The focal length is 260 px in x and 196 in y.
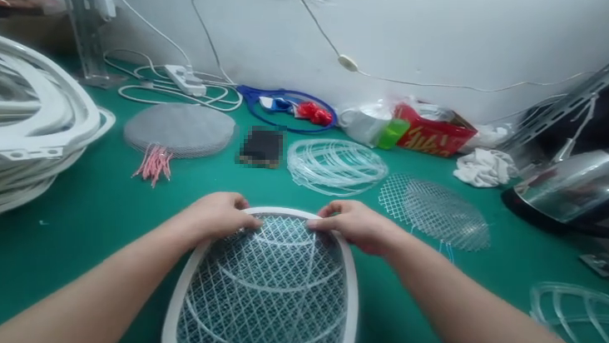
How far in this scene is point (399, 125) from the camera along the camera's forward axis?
0.645 metres

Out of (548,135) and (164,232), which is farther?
(548,135)

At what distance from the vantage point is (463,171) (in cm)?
68.8

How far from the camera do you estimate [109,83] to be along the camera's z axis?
56.1cm

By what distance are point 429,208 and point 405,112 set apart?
1.296 feet

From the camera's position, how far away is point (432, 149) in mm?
746

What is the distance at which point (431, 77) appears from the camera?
65.8 cm

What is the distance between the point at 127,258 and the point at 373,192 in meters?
0.408

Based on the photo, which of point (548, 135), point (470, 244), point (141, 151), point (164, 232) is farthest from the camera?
point (548, 135)

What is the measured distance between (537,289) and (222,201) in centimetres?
49.0

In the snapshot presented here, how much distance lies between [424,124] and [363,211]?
491mm

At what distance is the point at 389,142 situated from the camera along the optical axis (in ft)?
2.199

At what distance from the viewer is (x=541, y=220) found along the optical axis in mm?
577

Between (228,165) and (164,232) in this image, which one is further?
(228,165)

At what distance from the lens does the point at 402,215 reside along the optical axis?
1.568 feet

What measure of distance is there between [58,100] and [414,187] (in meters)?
0.614

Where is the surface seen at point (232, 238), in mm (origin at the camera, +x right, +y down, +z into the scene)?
(-84, 103, 316)

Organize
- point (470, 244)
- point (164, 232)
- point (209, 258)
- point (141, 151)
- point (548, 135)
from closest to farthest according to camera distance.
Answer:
point (164, 232), point (209, 258), point (141, 151), point (470, 244), point (548, 135)

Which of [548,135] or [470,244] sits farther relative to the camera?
[548,135]

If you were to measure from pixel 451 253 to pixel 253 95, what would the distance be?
644 millimetres

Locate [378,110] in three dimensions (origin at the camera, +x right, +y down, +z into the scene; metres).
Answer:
(0.181, -0.200, 0.627)

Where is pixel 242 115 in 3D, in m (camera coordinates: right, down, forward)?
(-0.146, -0.176, 0.604)

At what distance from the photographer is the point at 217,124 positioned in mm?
518
